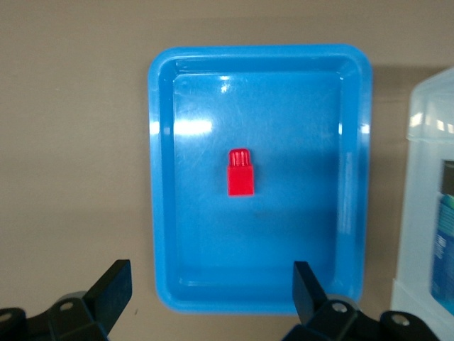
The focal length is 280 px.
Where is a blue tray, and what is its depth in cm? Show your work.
Location: (292, 104)
Opposite edges: (259, 46), (264, 312)
Size in the image = √((264 − 259)² + (312 − 46)²) = 266 px
True size ≈ 33.1 cm
Depth = focal length × true size / size in the image = 280 × 33.1 / 266 = 34.8 cm
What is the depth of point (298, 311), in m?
0.137
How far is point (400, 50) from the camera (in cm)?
34.0
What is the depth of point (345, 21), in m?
0.338
